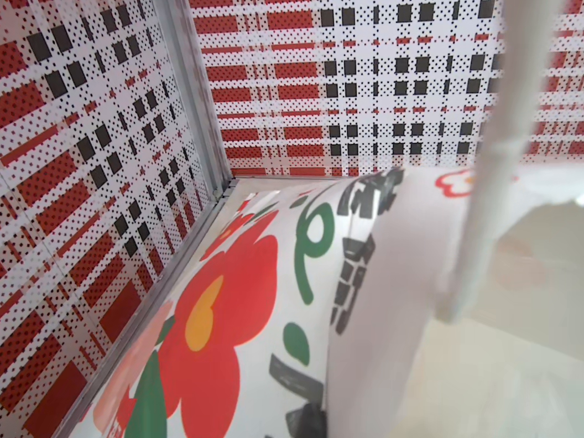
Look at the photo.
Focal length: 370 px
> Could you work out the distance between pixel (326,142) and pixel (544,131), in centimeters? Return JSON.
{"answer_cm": 36}
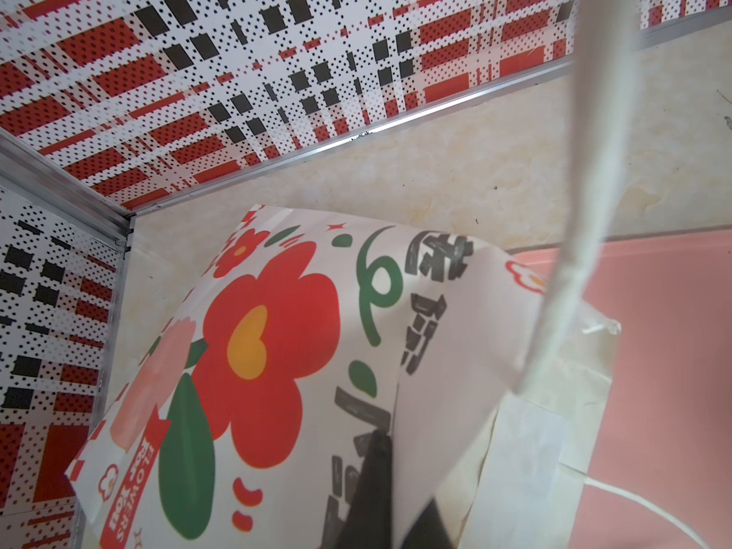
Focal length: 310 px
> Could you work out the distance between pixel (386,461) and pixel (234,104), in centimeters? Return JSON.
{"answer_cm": 44}
